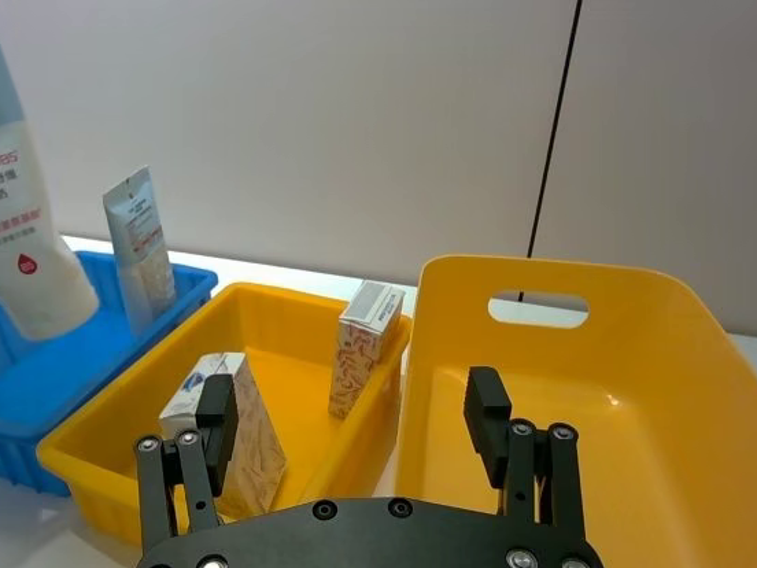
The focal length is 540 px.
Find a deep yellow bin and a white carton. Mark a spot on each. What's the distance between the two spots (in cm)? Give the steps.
Deep yellow bin: at (664, 401), depth ≈ 40.9 cm
White carton: at (369, 318), depth ≈ 38.9 cm
Gap across the image ≈ 23.6 cm
Depth gap = 40.9 - 38.9 = 2.0 cm
Distance = √(gap across the image² + depth gap²) = √(23.6² + 2.0²) = 23.7 cm
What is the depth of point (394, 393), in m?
0.430
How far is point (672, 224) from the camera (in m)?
0.530
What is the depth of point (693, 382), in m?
0.373
